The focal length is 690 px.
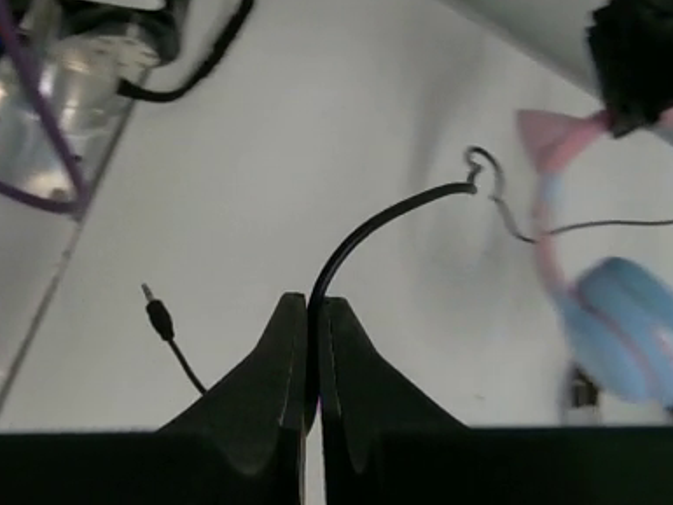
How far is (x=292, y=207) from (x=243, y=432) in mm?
470

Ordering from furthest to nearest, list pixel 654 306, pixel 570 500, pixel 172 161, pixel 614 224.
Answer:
1. pixel 614 224
2. pixel 172 161
3. pixel 654 306
4. pixel 570 500

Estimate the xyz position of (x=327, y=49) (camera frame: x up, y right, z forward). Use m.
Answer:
(0.176, -0.008, 0.587)

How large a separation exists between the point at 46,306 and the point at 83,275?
0.03m

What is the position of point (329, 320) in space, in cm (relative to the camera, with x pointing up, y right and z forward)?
(-1.2, -0.1, 12.4)

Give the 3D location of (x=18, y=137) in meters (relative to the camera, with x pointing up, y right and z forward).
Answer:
(0.077, -0.212, 0.448)

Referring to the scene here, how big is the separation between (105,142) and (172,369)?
16.8 cm

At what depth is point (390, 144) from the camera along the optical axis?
1.963ft

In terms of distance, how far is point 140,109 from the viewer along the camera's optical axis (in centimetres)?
49.9

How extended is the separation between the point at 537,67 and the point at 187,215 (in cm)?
41.0

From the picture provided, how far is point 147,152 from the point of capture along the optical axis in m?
0.50

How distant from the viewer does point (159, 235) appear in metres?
0.49

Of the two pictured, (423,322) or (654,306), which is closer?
(654,306)

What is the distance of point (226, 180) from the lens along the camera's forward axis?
1.708ft

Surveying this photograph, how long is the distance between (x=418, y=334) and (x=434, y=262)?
0.212 ft

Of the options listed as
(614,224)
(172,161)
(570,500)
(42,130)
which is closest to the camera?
(570,500)

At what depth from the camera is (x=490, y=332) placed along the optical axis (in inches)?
23.96

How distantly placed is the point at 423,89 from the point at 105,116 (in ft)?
0.95

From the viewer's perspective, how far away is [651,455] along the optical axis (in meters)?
0.03

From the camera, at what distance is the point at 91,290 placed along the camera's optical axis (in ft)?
1.51

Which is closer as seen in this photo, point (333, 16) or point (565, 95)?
point (333, 16)

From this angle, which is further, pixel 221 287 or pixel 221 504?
pixel 221 287

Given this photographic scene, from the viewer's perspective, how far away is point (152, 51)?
0.38 m
